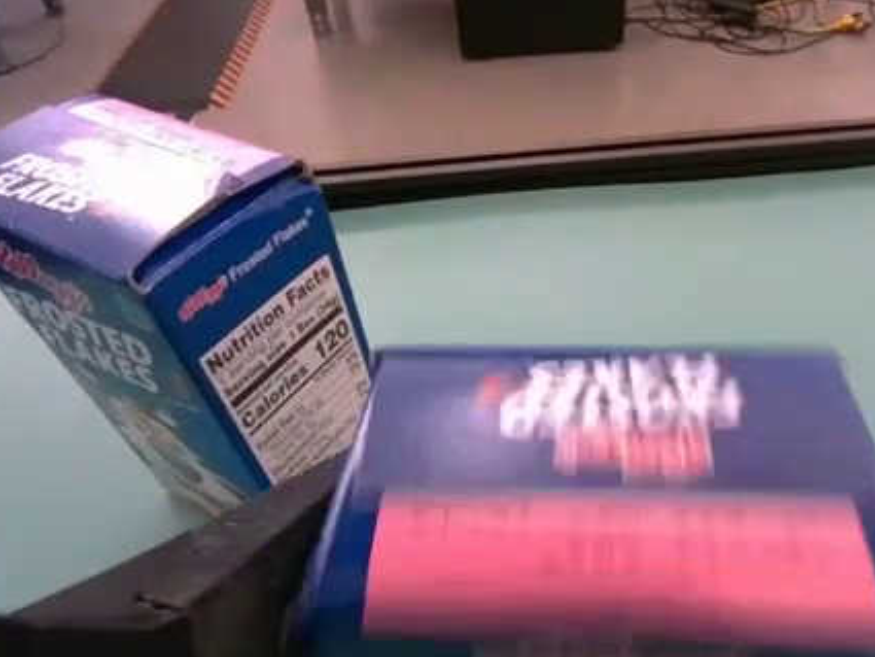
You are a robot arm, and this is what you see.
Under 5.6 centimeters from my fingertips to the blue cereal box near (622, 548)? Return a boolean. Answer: True
